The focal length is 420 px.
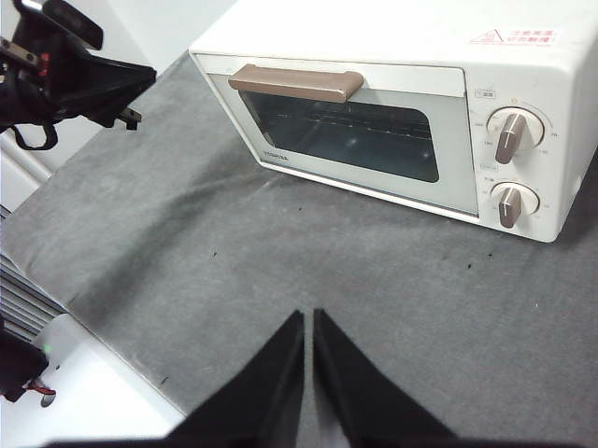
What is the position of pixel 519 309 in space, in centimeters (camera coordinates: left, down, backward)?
(-18.2, 7.5, -36.4)

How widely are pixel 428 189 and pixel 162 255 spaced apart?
359mm

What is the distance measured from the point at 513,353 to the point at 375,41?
0.890 feet

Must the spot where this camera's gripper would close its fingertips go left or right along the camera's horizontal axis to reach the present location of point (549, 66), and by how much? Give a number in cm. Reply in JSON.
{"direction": "right", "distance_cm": 13.7}

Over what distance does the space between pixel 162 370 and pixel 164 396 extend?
0.099 feet

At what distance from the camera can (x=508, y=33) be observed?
0.877 ft

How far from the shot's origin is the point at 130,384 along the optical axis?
45.6 centimetres

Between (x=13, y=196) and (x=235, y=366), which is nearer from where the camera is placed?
(x=235, y=366)

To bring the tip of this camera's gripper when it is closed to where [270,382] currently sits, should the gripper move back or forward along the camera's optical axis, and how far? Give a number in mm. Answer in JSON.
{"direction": "back", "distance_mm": 42}

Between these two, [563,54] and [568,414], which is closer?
[563,54]

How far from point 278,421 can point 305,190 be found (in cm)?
47.4

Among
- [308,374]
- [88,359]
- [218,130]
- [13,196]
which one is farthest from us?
[13,196]

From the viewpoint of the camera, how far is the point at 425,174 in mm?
387

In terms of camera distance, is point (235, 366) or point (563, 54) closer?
point (563, 54)

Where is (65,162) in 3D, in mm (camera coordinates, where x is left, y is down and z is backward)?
(470, -117, -827)

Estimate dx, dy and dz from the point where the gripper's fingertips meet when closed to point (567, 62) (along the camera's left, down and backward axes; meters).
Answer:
(-0.145, -0.120, -0.113)

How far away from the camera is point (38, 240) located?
69.0cm

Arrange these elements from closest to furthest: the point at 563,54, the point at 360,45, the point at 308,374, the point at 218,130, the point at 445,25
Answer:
the point at 563,54 < the point at 445,25 < the point at 360,45 < the point at 308,374 < the point at 218,130

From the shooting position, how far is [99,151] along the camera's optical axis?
31.74 inches

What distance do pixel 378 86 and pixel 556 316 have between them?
239 millimetres

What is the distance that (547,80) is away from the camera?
0.247 metres

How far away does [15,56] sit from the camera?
382 mm

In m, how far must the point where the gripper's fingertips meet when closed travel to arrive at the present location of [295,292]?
0.335

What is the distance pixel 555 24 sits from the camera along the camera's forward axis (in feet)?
0.841

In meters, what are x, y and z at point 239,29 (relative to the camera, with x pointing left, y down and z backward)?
(0.066, -0.192, -0.419)

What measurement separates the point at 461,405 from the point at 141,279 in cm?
40.6

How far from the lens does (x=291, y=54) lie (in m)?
0.357
